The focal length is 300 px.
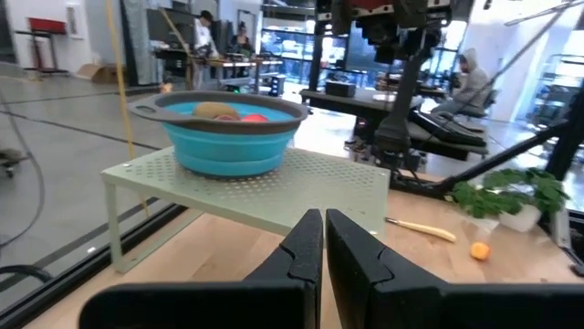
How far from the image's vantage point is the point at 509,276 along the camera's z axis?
0.49 metres

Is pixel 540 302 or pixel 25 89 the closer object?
pixel 540 302

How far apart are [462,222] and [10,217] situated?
8.014 feet

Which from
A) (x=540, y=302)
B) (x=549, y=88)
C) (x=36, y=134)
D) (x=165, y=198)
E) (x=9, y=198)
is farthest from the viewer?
(x=549, y=88)

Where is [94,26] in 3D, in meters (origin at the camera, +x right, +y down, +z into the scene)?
(-3.584, -2.517, 5.232)

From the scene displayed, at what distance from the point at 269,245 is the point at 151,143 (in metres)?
3.23

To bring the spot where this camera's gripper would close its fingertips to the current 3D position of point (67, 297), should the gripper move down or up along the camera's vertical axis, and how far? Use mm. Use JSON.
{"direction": "down", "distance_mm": 138}

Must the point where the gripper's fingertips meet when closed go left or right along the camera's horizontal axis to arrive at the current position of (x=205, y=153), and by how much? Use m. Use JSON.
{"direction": "left", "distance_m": 0.107}

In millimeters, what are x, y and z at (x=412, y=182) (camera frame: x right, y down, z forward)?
(313, 39, 778)

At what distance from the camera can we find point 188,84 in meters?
4.49

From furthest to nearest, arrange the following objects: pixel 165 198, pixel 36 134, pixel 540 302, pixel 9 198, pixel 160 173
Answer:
1. pixel 36 134
2. pixel 9 198
3. pixel 160 173
4. pixel 165 198
5. pixel 540 302

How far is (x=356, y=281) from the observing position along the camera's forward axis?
6.9 cm

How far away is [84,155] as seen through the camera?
2.79 meters

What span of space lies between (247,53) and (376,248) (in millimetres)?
5209

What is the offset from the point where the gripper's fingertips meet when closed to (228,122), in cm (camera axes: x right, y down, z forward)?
(-7.5, -6.3, 18.4)

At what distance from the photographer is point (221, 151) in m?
0.32

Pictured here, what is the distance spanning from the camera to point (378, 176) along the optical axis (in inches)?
16.50

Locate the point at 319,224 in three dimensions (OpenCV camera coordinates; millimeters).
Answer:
(8, 17, 91)

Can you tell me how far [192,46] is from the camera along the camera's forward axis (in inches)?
163.72

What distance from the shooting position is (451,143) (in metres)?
1.06

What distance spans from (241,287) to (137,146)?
356.1cm

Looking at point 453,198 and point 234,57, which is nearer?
point 453,198

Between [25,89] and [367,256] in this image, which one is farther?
[25,89]

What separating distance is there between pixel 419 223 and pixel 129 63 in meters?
5.78

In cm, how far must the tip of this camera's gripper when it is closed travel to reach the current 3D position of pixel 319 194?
23.5

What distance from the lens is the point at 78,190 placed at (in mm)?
2207

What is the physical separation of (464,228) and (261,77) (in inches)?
188.82
